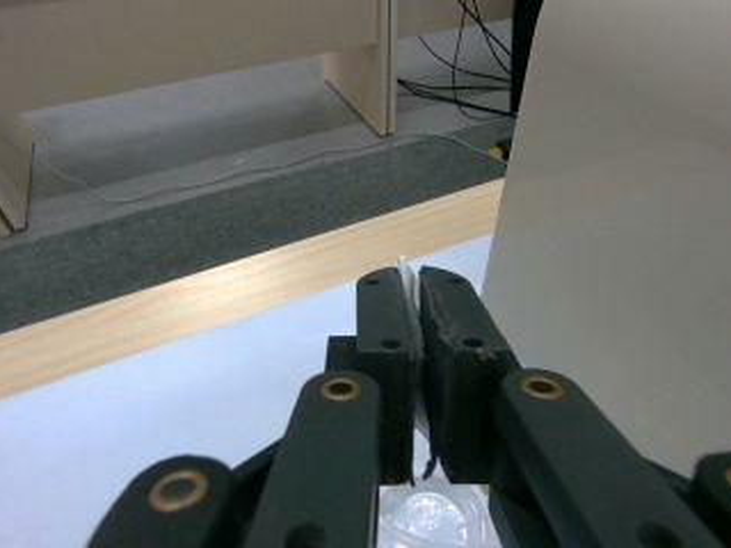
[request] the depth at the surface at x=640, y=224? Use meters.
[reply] Somewhere near 0.151 m.
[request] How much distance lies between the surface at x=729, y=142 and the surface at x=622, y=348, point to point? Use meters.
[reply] Around 0.082 m, point to point.
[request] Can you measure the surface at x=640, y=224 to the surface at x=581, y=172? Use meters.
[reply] Best guess: 0.028 m.
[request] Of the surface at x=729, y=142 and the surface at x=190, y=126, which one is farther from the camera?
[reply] Farther: the surface at x=190, y=126
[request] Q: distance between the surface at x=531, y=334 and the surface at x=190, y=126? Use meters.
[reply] roughly 1.898 m
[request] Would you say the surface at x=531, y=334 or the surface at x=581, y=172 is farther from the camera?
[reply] The surface at x=531, y=334 sits farther back.
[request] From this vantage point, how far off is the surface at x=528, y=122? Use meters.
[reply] Roughly 0.183 m from the viewpoint.
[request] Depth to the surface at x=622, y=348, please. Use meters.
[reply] Depth: 0.176 m.
